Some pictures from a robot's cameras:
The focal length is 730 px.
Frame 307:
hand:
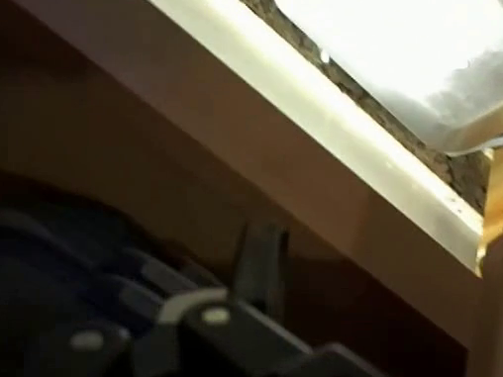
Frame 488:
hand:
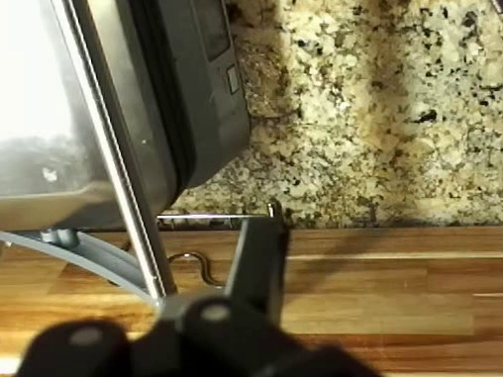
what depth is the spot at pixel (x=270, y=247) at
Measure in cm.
~14.2 centimeters
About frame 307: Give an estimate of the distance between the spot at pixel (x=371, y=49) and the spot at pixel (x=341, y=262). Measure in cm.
~43.0 centimeters
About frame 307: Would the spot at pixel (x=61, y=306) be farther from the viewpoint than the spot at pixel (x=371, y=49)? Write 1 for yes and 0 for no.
0
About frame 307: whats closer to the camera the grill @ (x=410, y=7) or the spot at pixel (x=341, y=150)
the grill @ (x=410, y=7)
